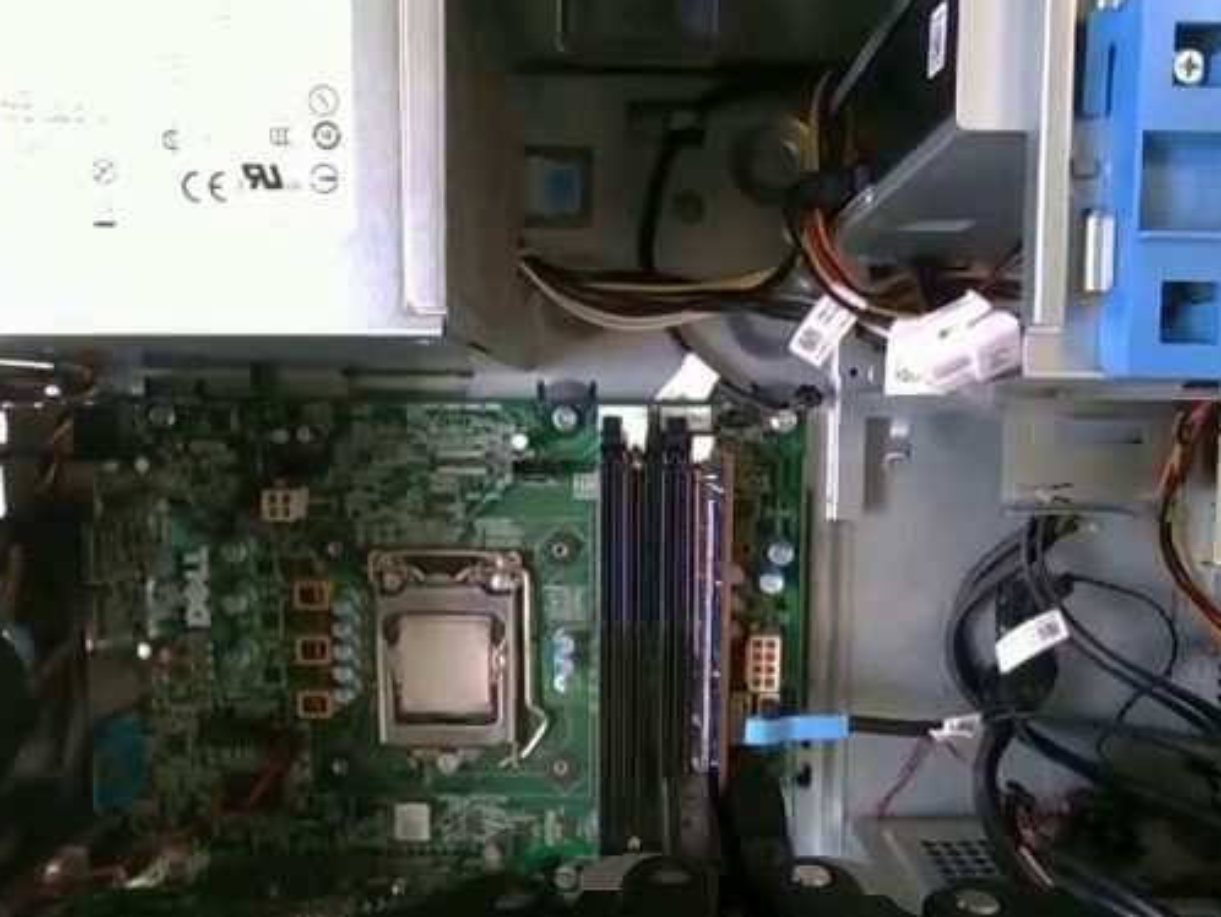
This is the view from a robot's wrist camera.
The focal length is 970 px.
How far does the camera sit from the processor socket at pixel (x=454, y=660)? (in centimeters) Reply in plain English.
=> Seen from the camera, the processor socket at pixel (x=454, y=660) lies at a depth of 32.2 centimeters.
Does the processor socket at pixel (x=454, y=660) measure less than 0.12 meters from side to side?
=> Yes.
